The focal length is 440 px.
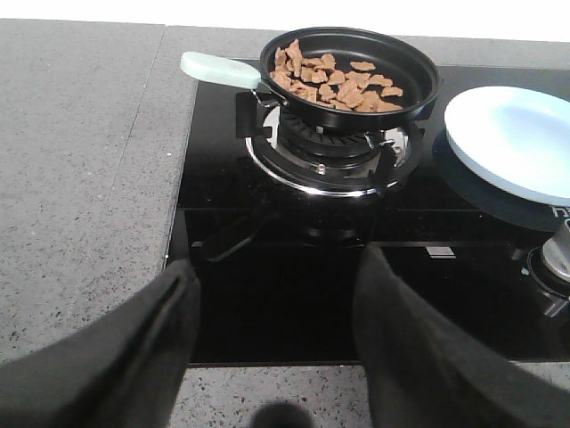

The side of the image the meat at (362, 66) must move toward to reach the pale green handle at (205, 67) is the left.
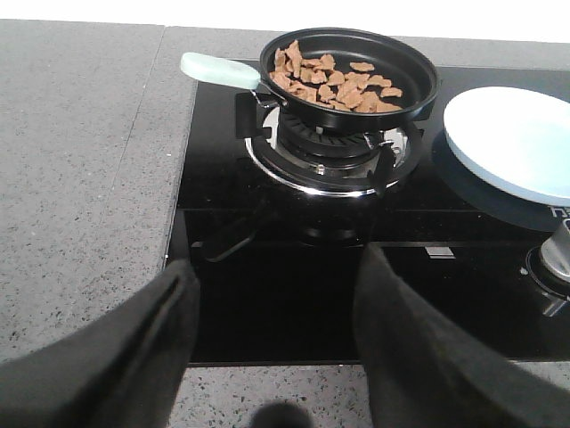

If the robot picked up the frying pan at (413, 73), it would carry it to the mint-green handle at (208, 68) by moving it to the left in the frame.
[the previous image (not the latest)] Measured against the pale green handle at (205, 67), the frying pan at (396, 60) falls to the right in the image.
